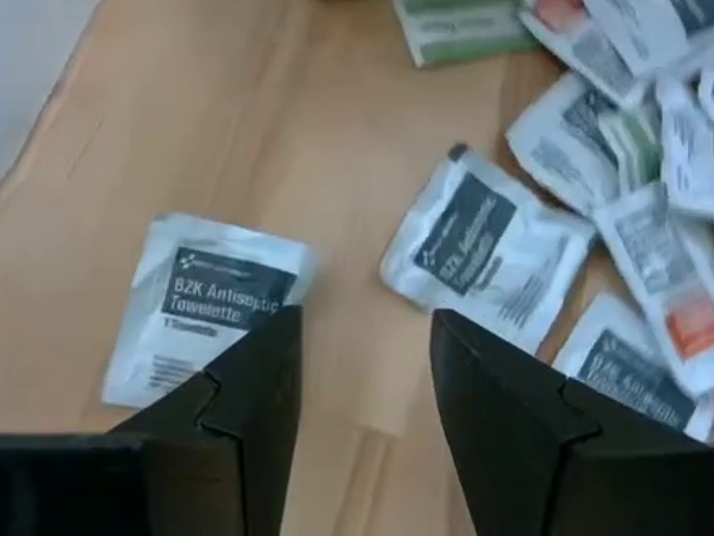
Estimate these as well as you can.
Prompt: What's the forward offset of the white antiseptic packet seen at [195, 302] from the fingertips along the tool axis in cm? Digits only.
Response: 4.6

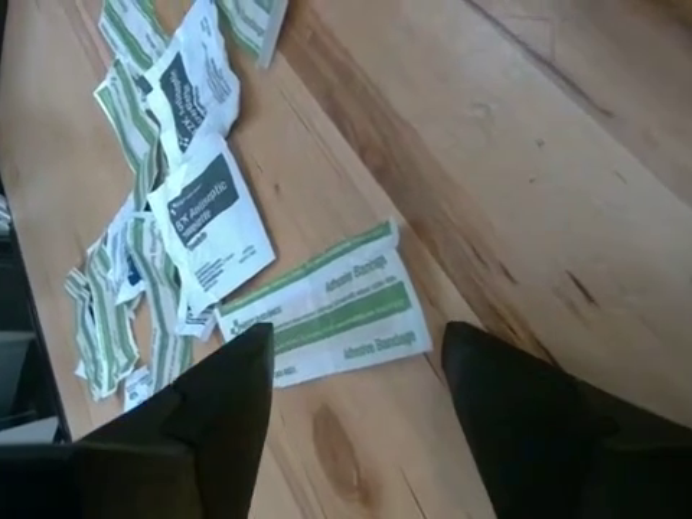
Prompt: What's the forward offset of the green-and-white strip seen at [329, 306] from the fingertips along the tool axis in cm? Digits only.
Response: 2.4

